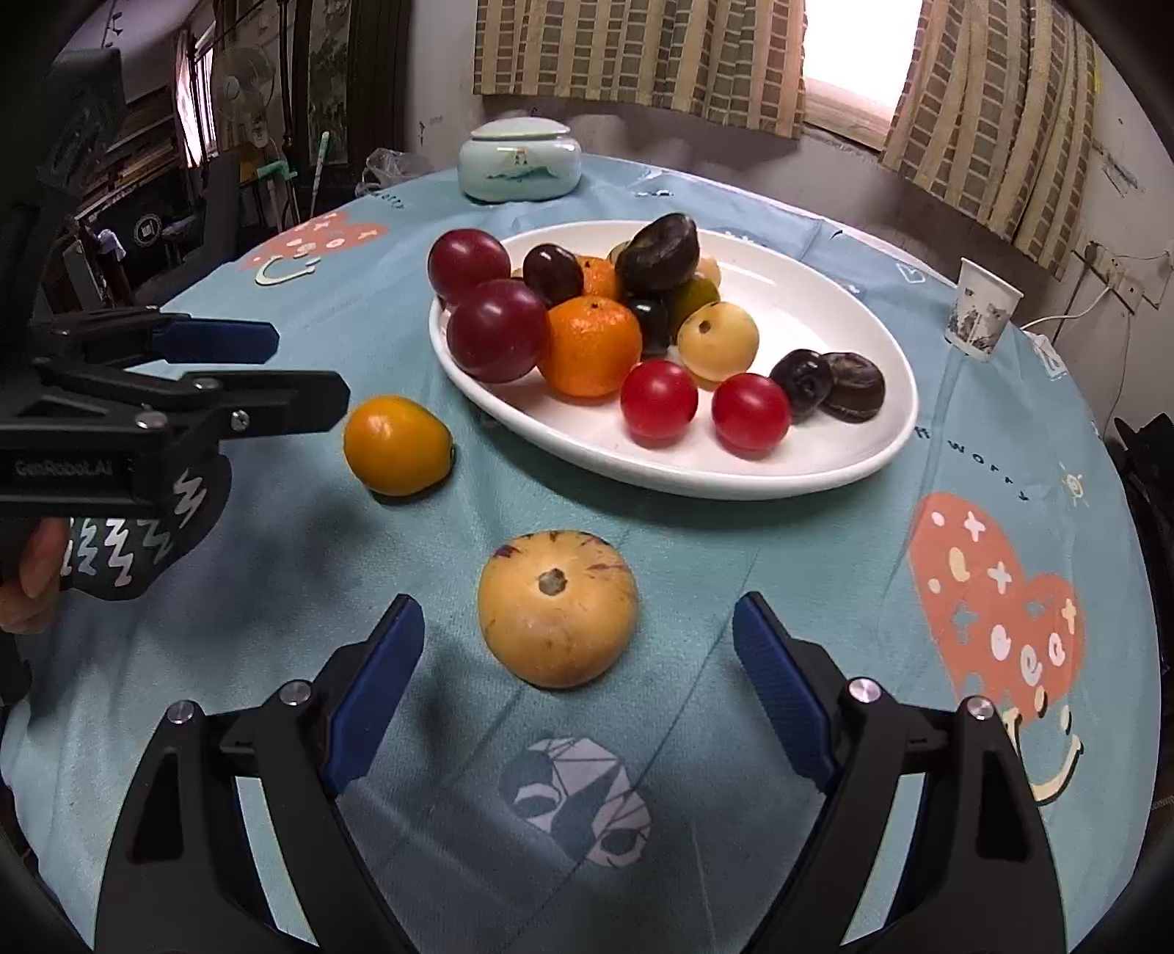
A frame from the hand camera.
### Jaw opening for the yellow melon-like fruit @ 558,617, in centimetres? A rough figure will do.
Approximately 4 cm.

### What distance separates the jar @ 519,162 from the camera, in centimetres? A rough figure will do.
Roughly 36 cm.

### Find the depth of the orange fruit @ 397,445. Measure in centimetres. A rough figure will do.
The orange fruit @ 397,445 sits about 15 cm away.

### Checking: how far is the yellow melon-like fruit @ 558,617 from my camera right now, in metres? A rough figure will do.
Around 0.11 m.

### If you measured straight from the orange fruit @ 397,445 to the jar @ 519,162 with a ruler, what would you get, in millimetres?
Around 368 mm, point to point.

